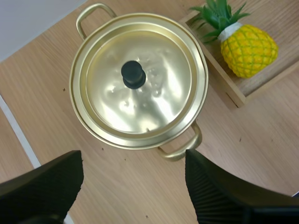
Tell me the distance between the camera and the round golden metal pot at (199, 65).
(A) 21.5 centimetres
(B) 35.1 centimetres
A
Teleop here, how wide is the round golden metal pot at (199, 65) so I can set the jaws?
(A) 9.9 centimetres
(B) 5.8 centimetres
(C) 16.8 centimetres
(D) 28.6 centimetres
C
I'm wondering whether the shiny golden lid at (149, 97) is less wide than 37 centimetres.
(A) Yes
(B) No
A
From where this photo was taken, how far away is the knob at (133, 74)?
(A) 6.6 centimetres
(B) 33.1 centimetres
(C) 11.3 centimetres
(D) 19.4 centimetres
D
